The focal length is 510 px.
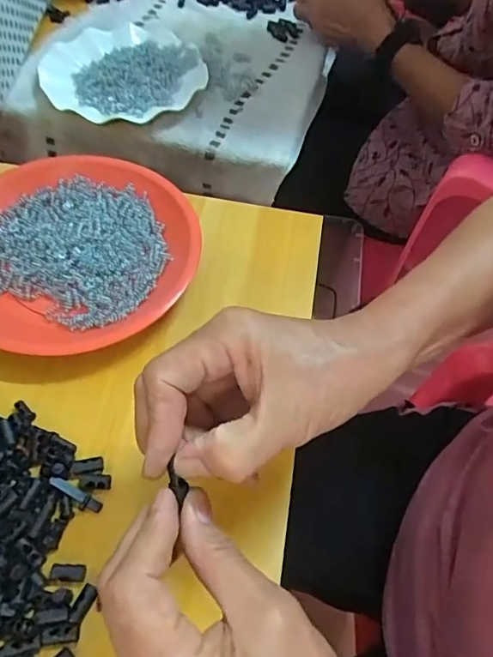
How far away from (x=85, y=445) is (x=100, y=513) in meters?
0.044

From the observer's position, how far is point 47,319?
0.377 m

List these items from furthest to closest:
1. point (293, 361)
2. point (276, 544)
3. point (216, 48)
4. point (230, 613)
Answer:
point (216, 48)
point (276, 544)
point (293, 361)
point (230, 613)

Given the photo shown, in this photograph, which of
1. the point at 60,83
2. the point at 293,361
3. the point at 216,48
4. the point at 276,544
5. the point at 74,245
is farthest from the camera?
the point at 216,48

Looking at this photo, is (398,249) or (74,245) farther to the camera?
(398,249)

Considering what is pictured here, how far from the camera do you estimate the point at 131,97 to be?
22.11 inches

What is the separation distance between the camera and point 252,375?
0.751 ft

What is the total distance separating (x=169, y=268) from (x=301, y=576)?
1.024 feet

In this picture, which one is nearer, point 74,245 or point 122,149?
point 74,245

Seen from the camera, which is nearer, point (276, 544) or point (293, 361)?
point (293, 361)

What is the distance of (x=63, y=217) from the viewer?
418 millimetres

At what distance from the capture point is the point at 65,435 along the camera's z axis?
12.93 inches

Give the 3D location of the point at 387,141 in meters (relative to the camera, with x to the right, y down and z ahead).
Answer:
(0.185, -0.244, 0.660)

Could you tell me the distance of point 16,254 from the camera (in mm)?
397

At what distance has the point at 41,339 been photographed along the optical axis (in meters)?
0.350

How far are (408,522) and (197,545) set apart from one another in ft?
0.790

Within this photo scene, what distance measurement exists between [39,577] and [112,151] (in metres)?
0.457

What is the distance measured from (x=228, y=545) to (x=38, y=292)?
0.832 ft

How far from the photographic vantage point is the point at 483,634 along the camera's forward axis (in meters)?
0.258

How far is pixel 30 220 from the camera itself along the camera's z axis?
16.31 inches

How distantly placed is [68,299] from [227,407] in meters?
0.183

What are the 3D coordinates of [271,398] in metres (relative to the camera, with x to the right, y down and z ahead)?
(0.011, 0.031, 0.222)

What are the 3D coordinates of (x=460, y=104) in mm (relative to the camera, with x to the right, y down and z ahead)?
(230, -241, 542)
